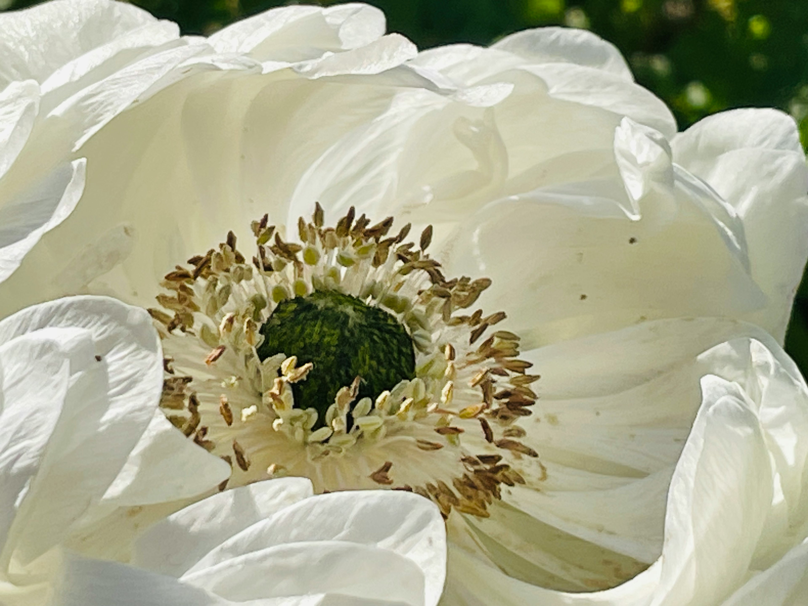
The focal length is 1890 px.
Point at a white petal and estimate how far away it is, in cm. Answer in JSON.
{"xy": [602, 259], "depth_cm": 14.2}
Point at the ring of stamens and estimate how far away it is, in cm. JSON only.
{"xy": [350, 431], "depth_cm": 13.5}
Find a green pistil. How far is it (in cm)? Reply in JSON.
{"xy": [338, 347], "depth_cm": 13.5}
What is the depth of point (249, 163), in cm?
14.1
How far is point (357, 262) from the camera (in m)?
0.14
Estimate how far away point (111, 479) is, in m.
0.11
